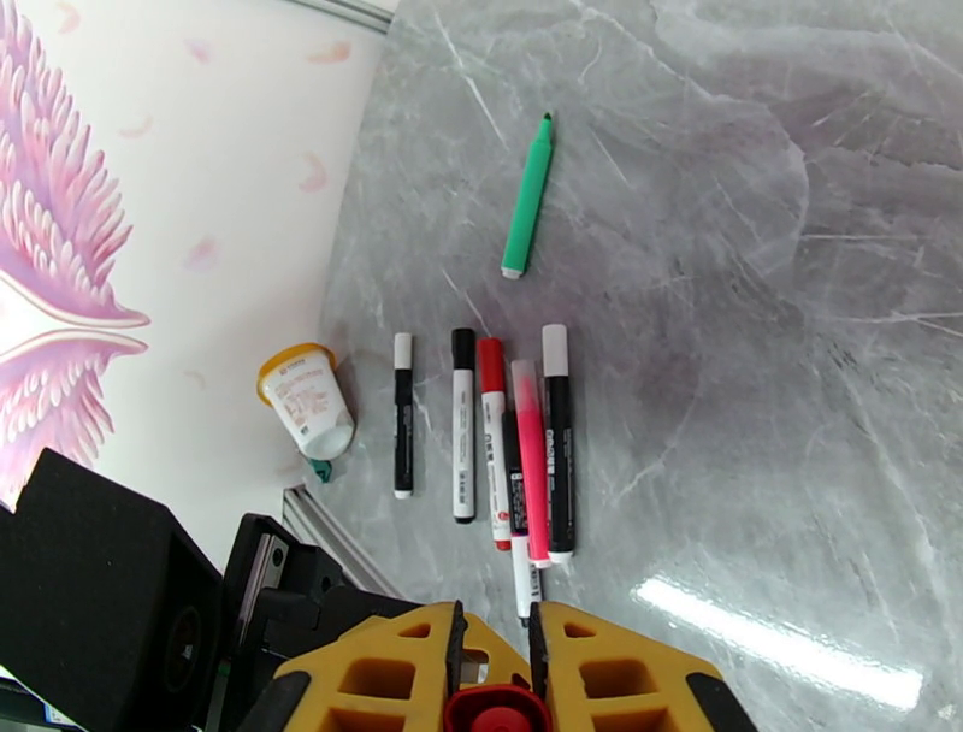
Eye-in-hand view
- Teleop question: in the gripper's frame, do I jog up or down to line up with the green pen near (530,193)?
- Up
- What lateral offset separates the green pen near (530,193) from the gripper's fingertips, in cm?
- Right 2.2 cm
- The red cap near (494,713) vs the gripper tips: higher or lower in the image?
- Lower
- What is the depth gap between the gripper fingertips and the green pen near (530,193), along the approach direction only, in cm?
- Roughly 29.2 cm
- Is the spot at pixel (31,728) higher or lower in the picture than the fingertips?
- Lower
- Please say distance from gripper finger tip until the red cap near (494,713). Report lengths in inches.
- Roughly 1.1 in
